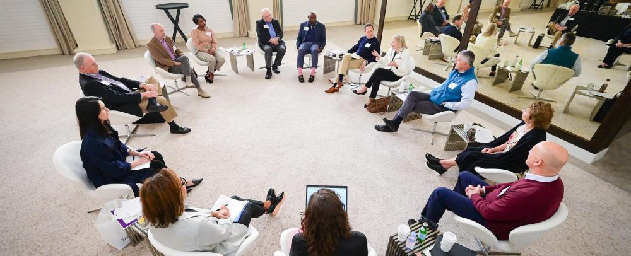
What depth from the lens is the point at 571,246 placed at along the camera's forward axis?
2387mm

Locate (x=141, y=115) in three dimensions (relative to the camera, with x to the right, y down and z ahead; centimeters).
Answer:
(-207, -15, 342)

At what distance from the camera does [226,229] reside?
1749 millimetres

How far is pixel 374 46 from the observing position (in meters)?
4.81

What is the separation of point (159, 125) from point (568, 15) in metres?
7.68

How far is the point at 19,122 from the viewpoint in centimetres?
394

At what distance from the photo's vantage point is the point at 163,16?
266 inches

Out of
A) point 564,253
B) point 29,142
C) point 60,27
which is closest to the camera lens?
point 564,253

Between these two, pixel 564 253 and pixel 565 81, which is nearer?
pixel 564 253

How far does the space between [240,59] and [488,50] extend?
4.84 meters

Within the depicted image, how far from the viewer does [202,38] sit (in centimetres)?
498

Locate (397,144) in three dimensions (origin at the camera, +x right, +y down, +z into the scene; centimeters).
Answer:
(104, 21, 364)

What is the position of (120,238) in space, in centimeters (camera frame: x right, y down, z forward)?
(-152, 86, 223)

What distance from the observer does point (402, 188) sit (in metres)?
2.94

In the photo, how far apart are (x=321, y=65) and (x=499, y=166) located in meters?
4.21

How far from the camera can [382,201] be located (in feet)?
9.09

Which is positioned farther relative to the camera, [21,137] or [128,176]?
[21,137]

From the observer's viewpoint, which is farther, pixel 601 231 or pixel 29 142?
pixel 29 142

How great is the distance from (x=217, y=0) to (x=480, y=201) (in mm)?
7271

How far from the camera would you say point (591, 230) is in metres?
2.54

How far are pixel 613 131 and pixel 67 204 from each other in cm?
575

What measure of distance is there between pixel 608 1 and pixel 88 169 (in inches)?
405

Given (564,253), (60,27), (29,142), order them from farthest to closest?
(60,27) → (29,142) → (564,253)
